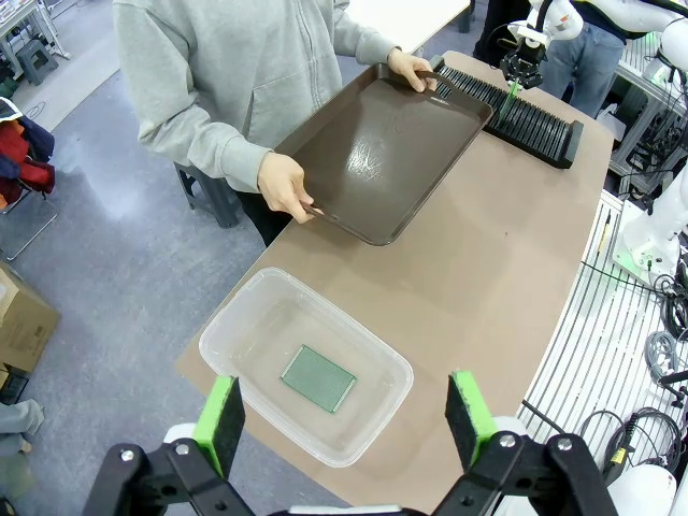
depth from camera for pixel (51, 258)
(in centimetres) ~183 cm
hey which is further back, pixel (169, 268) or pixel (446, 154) pixel (169, 268)
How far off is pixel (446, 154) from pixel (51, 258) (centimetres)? ~225 cm
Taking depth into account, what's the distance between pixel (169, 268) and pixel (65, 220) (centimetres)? ~92 cm
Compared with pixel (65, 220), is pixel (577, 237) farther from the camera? no
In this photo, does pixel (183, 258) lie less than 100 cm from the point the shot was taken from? no
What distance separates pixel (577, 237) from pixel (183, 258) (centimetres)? ~167 cm
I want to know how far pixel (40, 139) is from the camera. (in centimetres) ~190 cm
